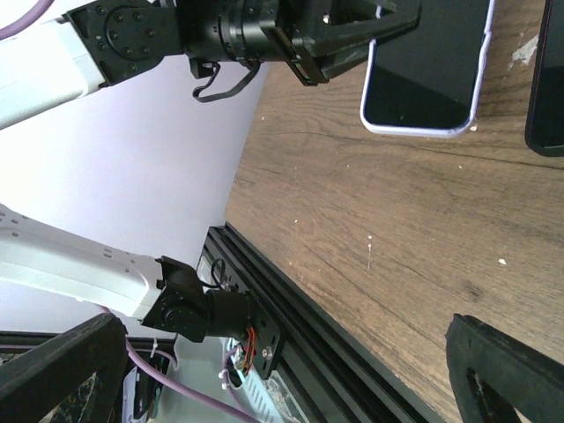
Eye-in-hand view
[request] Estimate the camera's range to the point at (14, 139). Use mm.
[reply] 576 mm
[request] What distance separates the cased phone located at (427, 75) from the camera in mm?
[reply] 228 mm
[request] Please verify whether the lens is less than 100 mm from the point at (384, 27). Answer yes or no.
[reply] no
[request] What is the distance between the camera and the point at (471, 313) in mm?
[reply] 229 mm
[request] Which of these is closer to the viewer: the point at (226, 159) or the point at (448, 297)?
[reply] the point at (448, 297)
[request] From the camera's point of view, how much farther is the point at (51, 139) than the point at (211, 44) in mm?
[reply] 301 mm
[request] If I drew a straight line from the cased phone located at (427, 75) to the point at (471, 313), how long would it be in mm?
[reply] 162 mm
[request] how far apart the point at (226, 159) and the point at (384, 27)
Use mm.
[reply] 531 mm
